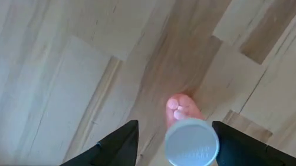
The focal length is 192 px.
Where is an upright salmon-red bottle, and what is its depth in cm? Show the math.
Location: (190, 143)
Edges: (167, 132), (214, 132)
Size in pixels = 214 − 167 = 47 px
Real size ≈ 2.3 cm
Depth = focal length × real size ÷ size in pixels = 192 × 2.3 ÷ 47 = 9.4 cm
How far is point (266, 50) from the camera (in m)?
0.139
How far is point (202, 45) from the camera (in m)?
0.139
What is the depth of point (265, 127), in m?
0.157
